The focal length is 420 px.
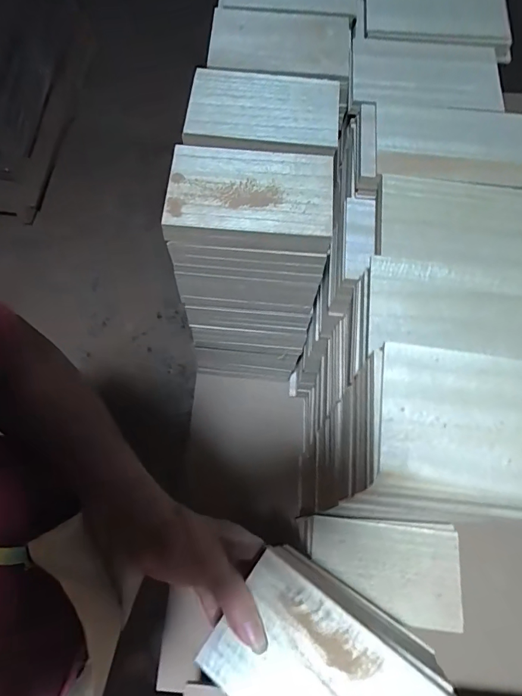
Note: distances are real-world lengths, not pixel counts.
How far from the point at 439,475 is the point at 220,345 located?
0.409 meters

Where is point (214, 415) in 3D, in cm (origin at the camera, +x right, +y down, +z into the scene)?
(-8.8, 12.8, 77.8)

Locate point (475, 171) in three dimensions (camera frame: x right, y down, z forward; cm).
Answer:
(21.4, -17.6, 43.2)

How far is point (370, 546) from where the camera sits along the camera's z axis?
0.452 m

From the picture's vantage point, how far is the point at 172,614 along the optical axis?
58.3 cm

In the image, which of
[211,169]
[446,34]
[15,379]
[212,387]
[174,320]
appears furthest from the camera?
[174,320]

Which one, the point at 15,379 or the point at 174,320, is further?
the point at 174,320

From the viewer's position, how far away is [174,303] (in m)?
1.638

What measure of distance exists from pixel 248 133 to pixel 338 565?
18.73 inches

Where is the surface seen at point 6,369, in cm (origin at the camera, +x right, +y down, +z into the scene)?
(-23.2, 2.0, 37.6)

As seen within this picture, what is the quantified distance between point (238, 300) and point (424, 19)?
41.4 cm

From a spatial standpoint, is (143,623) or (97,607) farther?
(143,623)

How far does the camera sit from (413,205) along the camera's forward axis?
405mm

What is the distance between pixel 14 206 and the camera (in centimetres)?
177.7

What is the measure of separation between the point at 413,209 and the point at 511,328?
0.141 meters

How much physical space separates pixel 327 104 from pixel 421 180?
139 millimetres

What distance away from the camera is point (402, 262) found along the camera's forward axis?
14.58 inches

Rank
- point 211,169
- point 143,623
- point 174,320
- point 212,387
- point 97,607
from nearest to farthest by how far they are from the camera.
1. point 97,607
2. point 211,169
3. point 212,387
4. point 143,623
5. point 174,320

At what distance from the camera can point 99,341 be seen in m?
1.701

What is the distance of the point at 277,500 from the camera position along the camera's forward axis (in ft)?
2.421

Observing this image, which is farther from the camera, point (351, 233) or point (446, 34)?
point (446, 34)

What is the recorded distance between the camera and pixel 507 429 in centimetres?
28.8

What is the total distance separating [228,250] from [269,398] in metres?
0.382
